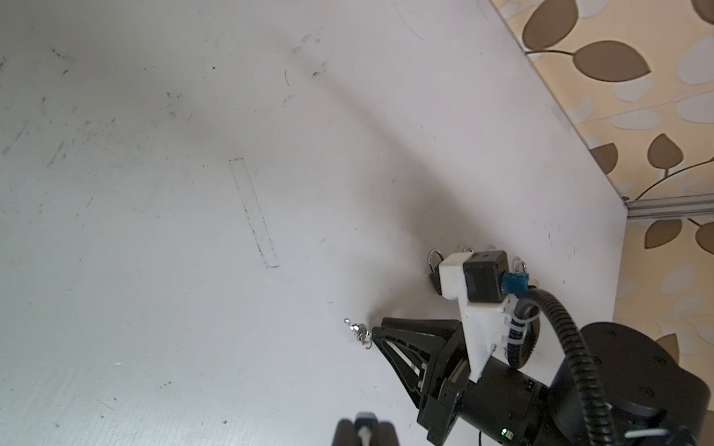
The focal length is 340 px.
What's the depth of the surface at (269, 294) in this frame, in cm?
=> 29.4
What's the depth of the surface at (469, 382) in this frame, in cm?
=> 26.2
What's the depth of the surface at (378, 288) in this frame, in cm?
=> 36.1
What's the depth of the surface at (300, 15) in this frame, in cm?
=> 33.1
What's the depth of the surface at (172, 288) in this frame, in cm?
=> 25.3
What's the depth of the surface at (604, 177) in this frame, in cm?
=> 72.0
